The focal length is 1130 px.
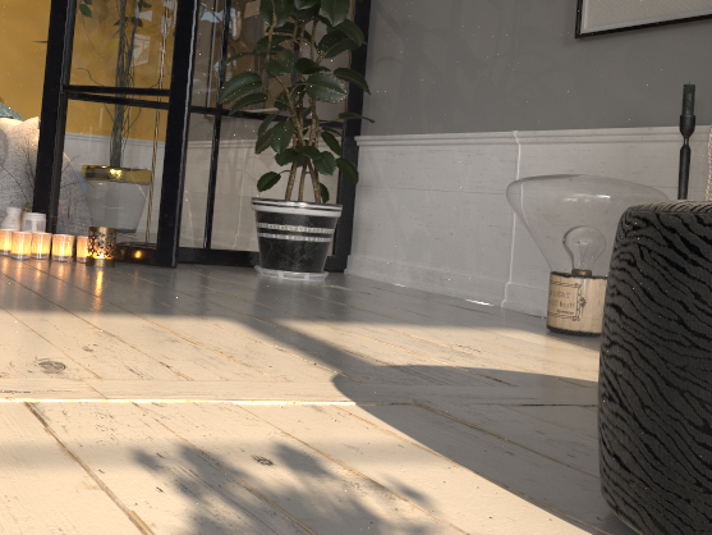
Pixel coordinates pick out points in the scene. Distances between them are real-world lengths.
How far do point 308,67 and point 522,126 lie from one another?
88cm

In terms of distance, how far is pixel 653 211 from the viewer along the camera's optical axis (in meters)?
1.15

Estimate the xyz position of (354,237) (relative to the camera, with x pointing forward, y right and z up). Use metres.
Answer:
(4.95, -0.01, 0.13)

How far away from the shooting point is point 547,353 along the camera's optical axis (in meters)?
2.69

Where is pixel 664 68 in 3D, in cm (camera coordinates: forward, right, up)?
(332, 88, 58)

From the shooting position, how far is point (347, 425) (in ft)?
5.34

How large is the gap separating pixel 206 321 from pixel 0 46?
469 cm

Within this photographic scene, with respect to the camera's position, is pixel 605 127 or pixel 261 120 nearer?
pixel 605 127

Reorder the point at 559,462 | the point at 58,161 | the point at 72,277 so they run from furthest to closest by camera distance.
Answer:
1. the point at 58,161
2. the point at 72,277
3. the point at 559,462

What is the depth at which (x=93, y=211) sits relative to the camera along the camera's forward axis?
426 centimetres

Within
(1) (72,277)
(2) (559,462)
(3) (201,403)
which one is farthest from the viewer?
(1) (72,277)

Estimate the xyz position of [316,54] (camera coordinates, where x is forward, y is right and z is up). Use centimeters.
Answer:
(483, -17, 92)

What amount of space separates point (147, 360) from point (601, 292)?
153cm

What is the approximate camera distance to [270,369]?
2.06m

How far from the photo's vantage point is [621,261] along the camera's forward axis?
47.4 inches

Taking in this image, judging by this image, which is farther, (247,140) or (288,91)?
(247,140)

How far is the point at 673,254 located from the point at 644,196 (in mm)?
1989

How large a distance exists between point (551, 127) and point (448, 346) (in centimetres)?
135

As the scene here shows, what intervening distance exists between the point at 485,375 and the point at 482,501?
968 mm

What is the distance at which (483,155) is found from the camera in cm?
410

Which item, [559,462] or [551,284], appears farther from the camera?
[551,284]

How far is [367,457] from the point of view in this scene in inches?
56.6

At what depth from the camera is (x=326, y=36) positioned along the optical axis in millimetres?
4486
